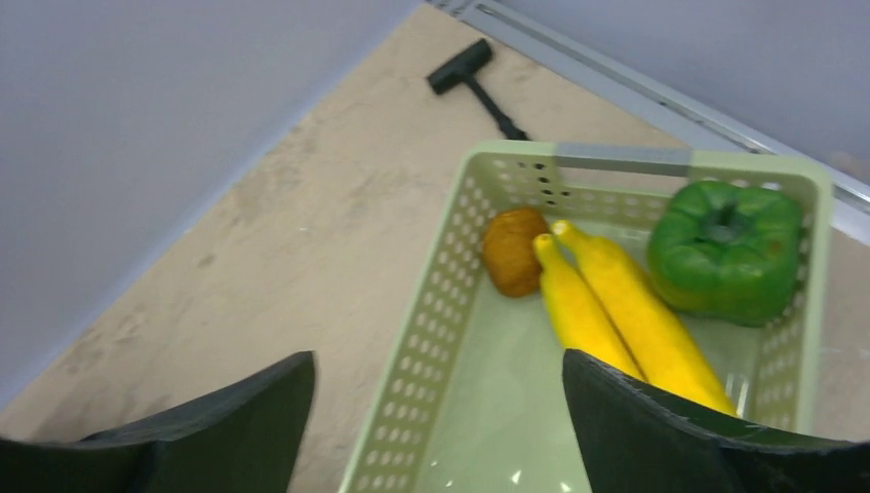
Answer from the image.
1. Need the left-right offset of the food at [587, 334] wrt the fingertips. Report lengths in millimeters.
94 mm right.
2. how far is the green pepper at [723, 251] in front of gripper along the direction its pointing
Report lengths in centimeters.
7.8 cm.
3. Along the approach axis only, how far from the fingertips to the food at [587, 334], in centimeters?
8.8 cm.
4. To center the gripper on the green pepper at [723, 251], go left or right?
Right.
